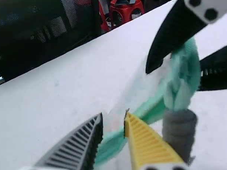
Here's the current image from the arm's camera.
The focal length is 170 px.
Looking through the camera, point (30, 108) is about 34.9 centimeters away.
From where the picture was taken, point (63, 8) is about 54.4 centimeters away.
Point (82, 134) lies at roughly 10.4 centimeters from the camera.
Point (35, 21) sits 50.4 centimeters from the camera.
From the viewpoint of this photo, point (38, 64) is 60.4 centimeters away.
